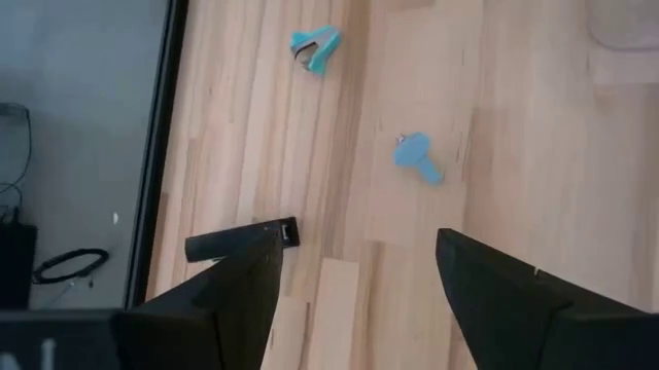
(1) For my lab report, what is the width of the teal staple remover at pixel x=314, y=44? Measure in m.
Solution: 0.047
